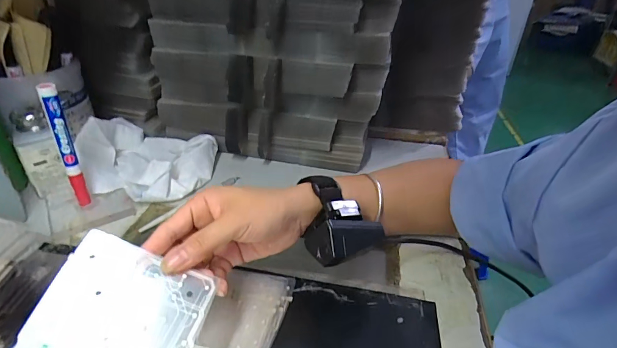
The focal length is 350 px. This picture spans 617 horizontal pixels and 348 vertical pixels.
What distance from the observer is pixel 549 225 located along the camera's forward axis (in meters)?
0.216

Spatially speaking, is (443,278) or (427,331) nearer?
(427,331)

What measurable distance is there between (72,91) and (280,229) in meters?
0.375

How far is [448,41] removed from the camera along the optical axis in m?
0.509

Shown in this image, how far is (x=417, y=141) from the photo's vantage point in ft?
1.938

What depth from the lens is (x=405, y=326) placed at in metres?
0.303

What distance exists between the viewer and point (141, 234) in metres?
0.398

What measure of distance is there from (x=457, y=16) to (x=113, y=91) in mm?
513

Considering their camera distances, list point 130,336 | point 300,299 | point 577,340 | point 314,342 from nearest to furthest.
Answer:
point 577,340 → point 130,336 → point 314,342 → point 300,299

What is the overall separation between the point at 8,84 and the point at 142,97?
0.160 meters

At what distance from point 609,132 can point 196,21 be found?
42.9 cm

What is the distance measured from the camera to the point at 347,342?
294 mm

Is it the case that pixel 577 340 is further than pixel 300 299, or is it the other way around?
pixel 300 299

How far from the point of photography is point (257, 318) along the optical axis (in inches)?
11.79

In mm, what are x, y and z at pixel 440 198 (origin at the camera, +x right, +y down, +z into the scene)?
(133, 25, 357)

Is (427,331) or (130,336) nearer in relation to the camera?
(130,336)

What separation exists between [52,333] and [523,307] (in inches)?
11.68

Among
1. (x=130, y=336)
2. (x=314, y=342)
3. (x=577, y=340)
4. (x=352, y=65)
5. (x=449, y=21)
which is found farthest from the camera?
(x=449, y=21)

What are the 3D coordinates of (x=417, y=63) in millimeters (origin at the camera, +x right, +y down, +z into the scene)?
(157, -160, 511)

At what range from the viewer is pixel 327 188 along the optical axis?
1.051 feet

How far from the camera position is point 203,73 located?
0.461m

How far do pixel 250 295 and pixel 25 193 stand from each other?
339 mm

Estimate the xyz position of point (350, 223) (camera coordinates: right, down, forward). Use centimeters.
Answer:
(3.5, 4.1, 29.1)
